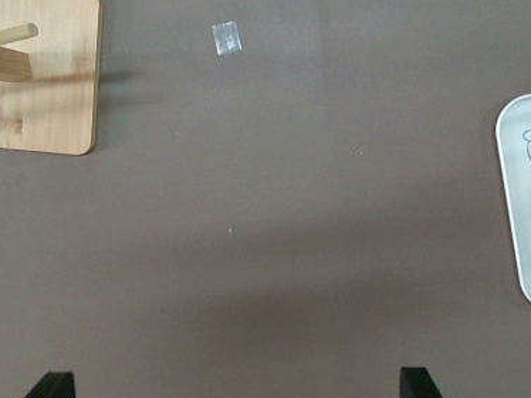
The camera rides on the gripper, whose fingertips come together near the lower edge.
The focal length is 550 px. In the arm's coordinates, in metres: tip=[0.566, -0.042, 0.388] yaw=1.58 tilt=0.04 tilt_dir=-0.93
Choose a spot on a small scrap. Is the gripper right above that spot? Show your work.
Small scrap: pixel (226, 39)
Going straight down, the gripper lands at: (279, 192)
Offset right in the picture ≈ -0.048 m
Offset up in the picture ≈ 0.150 m
Picture right, in the arm's axes = (cos(yaw), sin(yaw)) = (cos(1.58), sin(1.58)) = (-0.009, 1.000)
Picture up, in the arm's axes = (-sin(yaw), cos(yaw)) = (-1.000, -0.009)
Move = offset right × picture right + offset up × picture up = -0.048 × (-0.009, 1.000) + 0.150 × (-1.000, -0.009) = (-0.150, -0.049) m
Target = tip + move = (0.566, -0.042) + (-0.150, -0.049) = (0.416, -0.091) m
Distance to move = √((-0.150)² + (-0.049)²) = 0.158 m
Lined up (within 0.02 m)? 0.158 ≥ 0.02, so no
